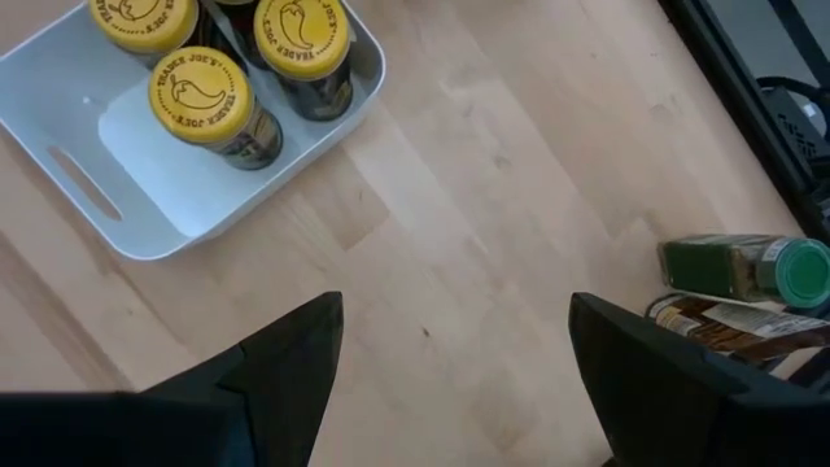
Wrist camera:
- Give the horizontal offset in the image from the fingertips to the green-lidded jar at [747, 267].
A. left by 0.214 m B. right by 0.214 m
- B. right by 0.214 m
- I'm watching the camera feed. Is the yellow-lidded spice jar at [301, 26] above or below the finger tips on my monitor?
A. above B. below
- A. above
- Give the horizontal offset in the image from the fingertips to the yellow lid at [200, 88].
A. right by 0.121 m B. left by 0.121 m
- B. left by 0.121 m
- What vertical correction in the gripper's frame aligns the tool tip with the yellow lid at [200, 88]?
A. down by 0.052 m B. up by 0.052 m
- B. up by 0.052 m
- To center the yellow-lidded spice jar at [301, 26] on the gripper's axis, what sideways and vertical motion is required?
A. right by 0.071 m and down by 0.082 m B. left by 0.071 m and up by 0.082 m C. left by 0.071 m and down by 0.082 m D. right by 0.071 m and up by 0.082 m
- B. left by 0.071 m and up by 0.082 m
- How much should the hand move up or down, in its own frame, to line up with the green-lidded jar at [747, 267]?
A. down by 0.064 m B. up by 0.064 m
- A. down by 0.064 m
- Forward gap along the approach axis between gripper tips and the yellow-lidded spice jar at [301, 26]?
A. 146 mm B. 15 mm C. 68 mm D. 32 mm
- A. 146 mm
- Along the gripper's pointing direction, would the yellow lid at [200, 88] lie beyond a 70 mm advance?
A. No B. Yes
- B. Yes
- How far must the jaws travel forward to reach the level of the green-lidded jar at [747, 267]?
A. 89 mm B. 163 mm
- B. 163 mm
